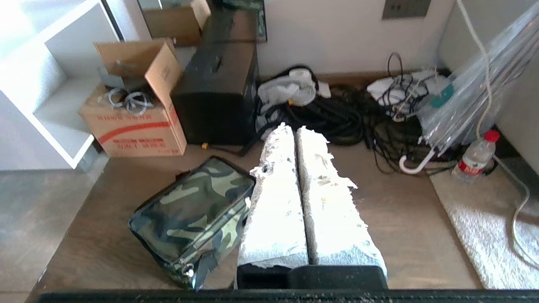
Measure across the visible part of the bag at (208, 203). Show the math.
Actual span ≈ 29.7 cm
Endpoints: (157, 261), (239, 168)
Apparent span = √((239 - 157)² + (261 - 168)²) = 124 px
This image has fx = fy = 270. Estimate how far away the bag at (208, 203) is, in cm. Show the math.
Depth = focal length · actual span / apparent span = 270 · 29.7 / 124 = 64.7 cm
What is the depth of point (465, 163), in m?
0.799
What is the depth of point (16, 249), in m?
0.799
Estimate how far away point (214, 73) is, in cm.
95.2
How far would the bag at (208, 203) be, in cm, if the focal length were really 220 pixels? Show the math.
Depth = focal length · actual span / apparent span = 220 · 29.7 / 124 = 52.7 cm
